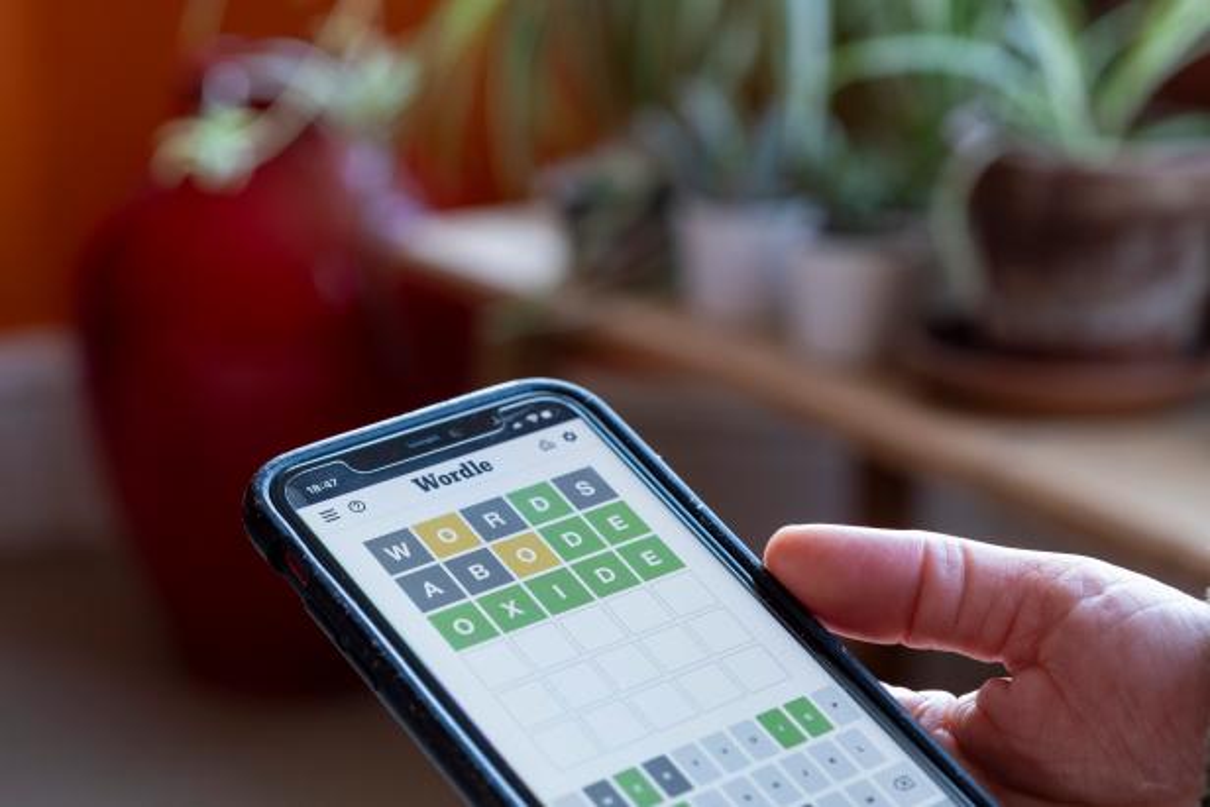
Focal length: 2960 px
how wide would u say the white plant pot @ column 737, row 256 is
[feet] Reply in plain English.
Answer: My estimate is 0.4 feet.
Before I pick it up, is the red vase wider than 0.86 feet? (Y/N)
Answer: Y
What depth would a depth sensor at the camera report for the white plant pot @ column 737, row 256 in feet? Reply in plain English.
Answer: I'd say 7.6 feet.
